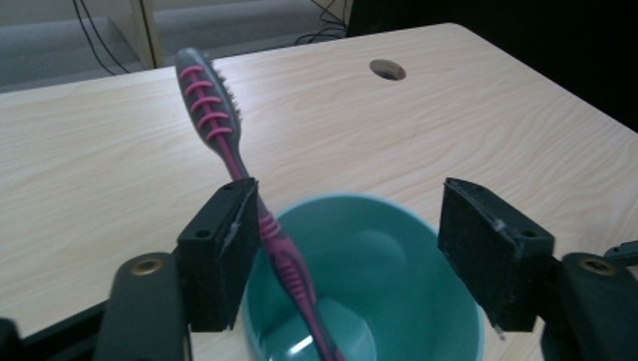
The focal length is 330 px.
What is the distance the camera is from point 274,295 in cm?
16.9

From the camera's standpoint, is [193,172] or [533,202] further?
[533,202]

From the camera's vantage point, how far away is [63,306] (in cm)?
18.6

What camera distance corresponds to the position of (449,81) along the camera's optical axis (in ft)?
1.414

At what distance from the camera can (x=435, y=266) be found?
0.461 feet

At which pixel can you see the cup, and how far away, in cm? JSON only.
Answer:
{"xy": [391, 248], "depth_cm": 15.8}

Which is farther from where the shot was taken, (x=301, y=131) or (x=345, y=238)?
(x=301, y=131)

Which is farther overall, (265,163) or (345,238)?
(265,163)

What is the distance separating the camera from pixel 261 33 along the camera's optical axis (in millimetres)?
1673

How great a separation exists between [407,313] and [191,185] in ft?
0.594

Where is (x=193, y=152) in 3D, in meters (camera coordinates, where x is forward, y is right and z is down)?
(0.276, -0.106, -0.024)

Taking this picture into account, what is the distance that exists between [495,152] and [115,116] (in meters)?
0.376

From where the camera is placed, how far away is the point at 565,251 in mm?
278

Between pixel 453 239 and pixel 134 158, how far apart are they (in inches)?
9.99

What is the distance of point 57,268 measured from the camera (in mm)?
198

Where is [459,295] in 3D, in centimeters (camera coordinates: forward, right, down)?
(12.7, 5.5, 4.5)

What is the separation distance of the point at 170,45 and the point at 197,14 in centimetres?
33.7

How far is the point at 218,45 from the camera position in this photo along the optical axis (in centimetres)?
154.2
